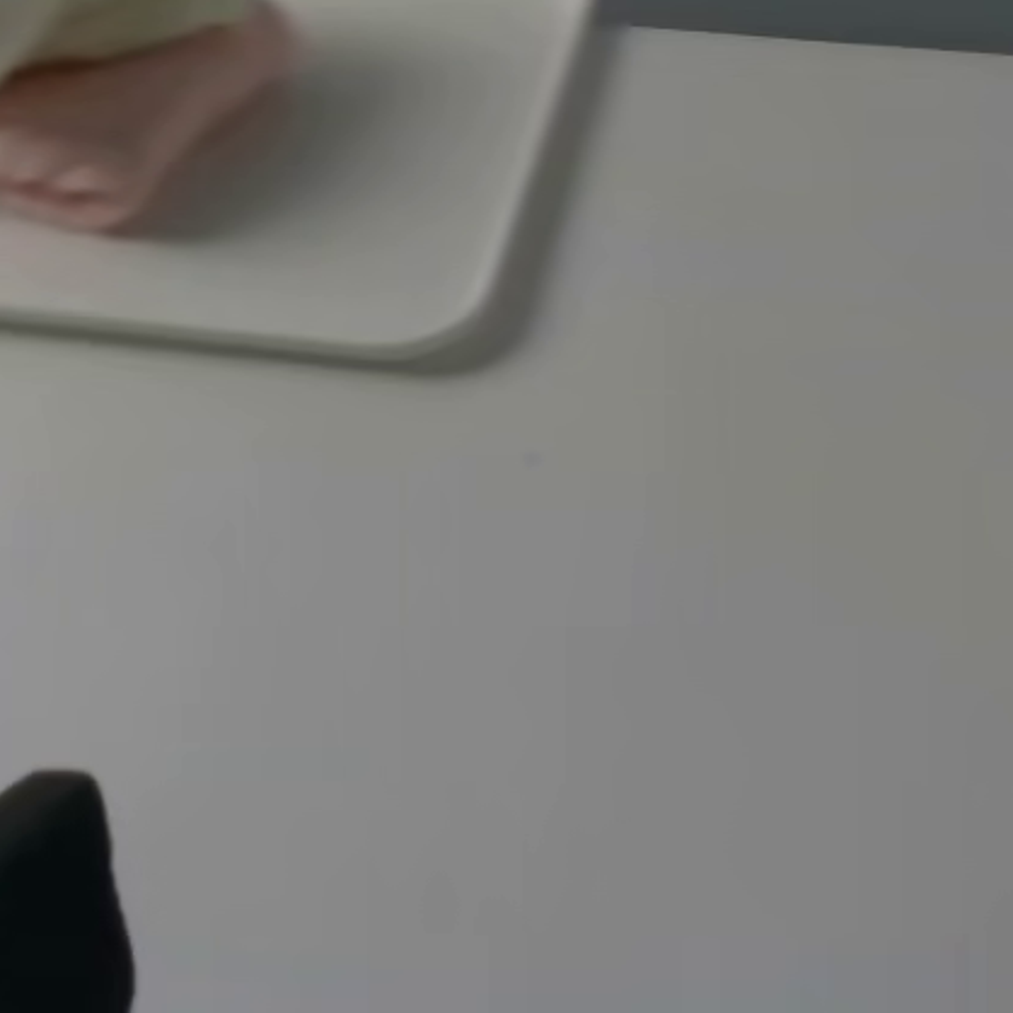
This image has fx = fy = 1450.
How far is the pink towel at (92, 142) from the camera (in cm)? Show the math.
Real span ≈ 6.0 cm
Edge pixels: (71, 66), (115, 227)
Apparent span = √((115 − 71)² + (227 − 66)²) = 167 px
Depth = focal length × real span ÷ apparent span = 1450 × 6.0 ÷ 167 = 52.1 cm
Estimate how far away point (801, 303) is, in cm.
53.2
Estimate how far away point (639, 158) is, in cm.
58.5
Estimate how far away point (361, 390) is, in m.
0.50
